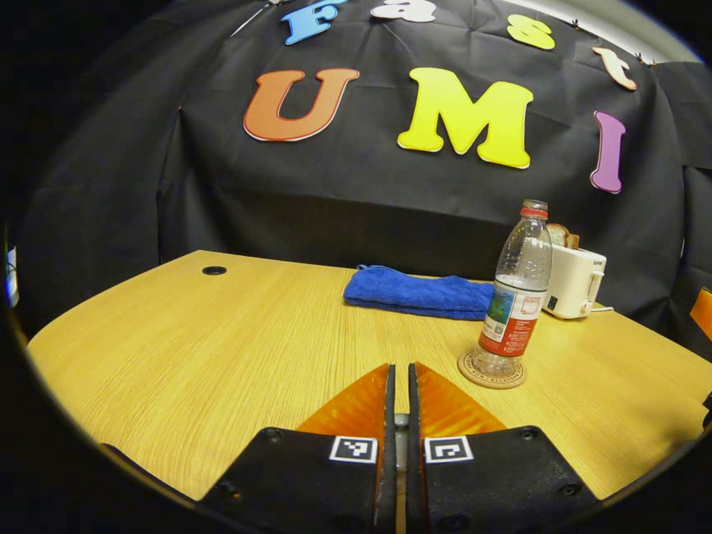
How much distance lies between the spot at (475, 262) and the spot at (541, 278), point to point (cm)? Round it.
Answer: 39 centimeters.
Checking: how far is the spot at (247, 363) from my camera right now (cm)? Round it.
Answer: 23 centimeters.
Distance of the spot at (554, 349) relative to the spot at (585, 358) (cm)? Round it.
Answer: 5 centimeters.
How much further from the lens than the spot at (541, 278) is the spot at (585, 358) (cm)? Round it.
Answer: 5 centimeters.
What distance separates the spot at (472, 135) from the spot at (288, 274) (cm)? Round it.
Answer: 55 centimeters.
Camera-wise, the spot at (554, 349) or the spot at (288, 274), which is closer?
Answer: The spot at (554, 349).
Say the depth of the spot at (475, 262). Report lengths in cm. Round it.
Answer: 57 centimeters.
